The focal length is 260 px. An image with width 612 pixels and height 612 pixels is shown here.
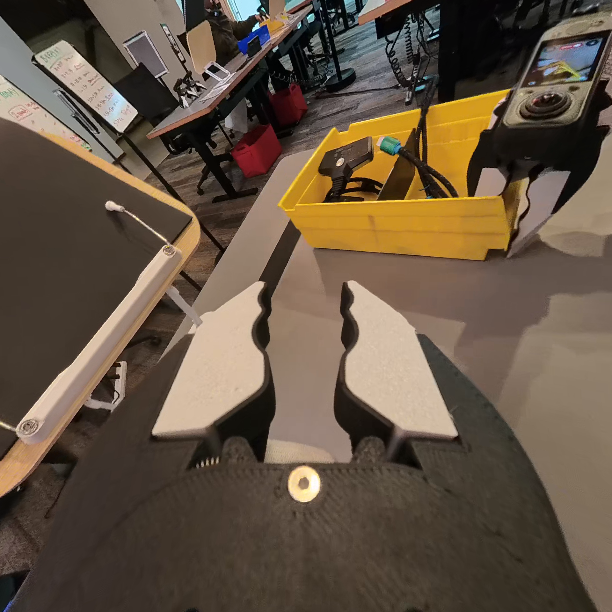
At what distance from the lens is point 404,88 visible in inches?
94.09

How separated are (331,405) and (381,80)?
3586 mm

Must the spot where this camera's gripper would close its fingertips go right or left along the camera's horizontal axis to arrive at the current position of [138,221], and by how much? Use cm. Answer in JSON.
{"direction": "left", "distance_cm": 18.5}

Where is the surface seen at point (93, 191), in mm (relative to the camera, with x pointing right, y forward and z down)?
(-245, 296, -132)

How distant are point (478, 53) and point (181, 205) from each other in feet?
9.011

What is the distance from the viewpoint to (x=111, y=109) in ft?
3.915

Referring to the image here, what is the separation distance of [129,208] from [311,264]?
0.264m

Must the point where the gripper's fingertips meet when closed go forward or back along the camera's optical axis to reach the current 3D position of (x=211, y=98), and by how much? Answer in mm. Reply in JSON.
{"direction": "forward", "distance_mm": 1740}

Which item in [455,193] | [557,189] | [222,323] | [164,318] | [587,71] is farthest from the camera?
[164,318]

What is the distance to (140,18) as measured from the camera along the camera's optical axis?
196.78 inches

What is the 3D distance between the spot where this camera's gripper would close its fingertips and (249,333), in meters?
0.059

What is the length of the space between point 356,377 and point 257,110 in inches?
135.72

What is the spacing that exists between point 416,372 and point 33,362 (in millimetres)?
314

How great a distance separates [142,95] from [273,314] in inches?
122.27

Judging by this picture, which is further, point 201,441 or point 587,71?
point 587,71

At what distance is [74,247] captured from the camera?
0.269m

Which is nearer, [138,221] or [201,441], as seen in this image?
[201,441]

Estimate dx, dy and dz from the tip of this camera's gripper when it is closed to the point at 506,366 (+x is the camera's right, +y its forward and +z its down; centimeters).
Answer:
(19.8, 11.0, 7.0)

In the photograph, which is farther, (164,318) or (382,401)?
(164,318)

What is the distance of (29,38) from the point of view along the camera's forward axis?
4646 millimetres

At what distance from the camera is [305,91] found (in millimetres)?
3512

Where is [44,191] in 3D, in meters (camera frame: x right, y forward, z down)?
(-0.285, 0.280, -0.125)

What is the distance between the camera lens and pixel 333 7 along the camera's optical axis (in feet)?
13.926

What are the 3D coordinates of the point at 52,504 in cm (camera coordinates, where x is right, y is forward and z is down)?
(-128.3, 130.1, 100.7)

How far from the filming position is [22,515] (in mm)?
1334

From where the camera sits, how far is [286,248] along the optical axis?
0.499 m

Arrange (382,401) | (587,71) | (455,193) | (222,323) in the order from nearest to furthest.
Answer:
(382,401), (222,323), (587,71), (455,193)
